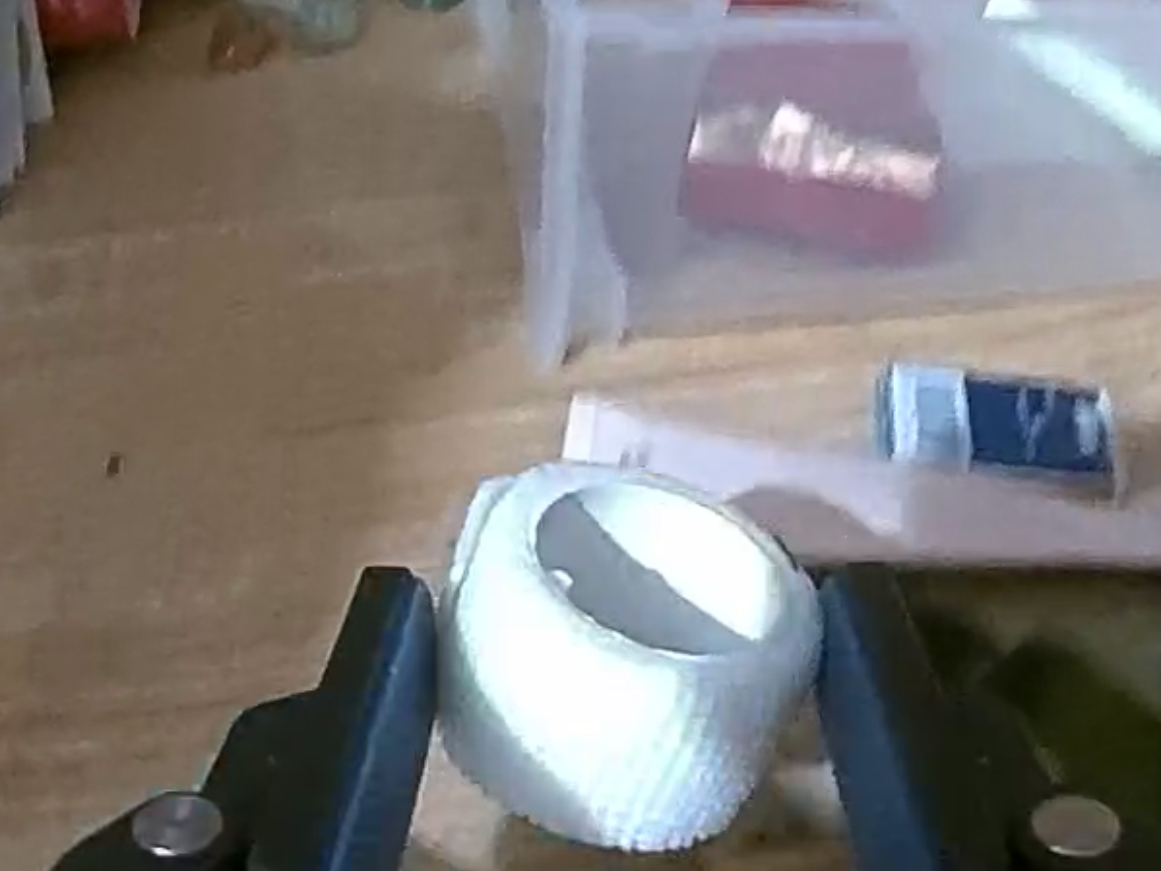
If the photo were rotated 90 degrees clockwise, which would be further right: the white tape roll or the red packet located at (818,144)? Answer: The red packet
Is it untrue that the white tape roll is not right of the red packet located at (818,144)? Answer: No
If a function returns true when its first argument is nearer the camera, does `check(the white tape roll, the red packet located at (818,144))` return true? Answer: Yes
Knock the white tape roll into the red packet located at (818,144): which way does the red packet located at (818,144) go on camera, left or right? Answer: Right
If you slide a sheet of paper down over the printed photo from its top edge, which of the red packet located at (818,144) or the white tape roll gets hidden first? Answer: The red packet
In a depth map coloured red for near and blue for far, would the red packet located at (818,144) be redder than the white tape roll? Answer: No
